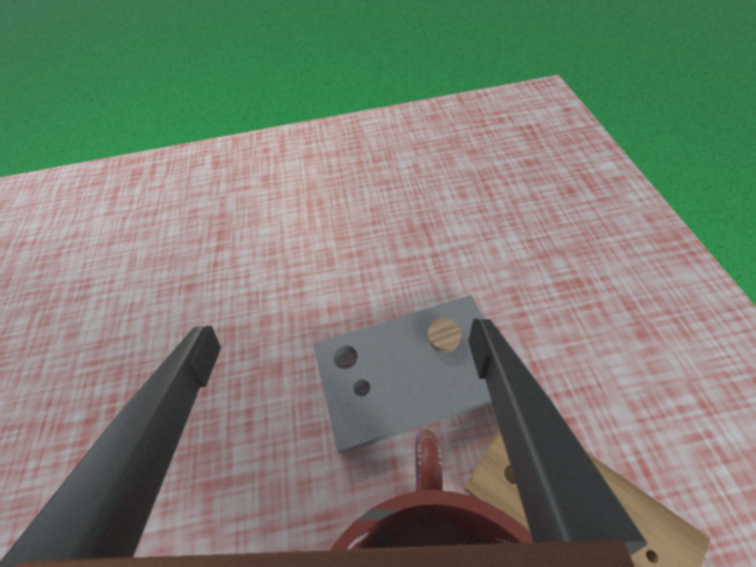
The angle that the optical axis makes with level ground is 58 deg.
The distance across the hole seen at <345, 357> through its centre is 2 cm.
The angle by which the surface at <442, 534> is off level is 0 deg.
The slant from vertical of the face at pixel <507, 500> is 90 deg.
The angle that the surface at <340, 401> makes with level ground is 0 deg.
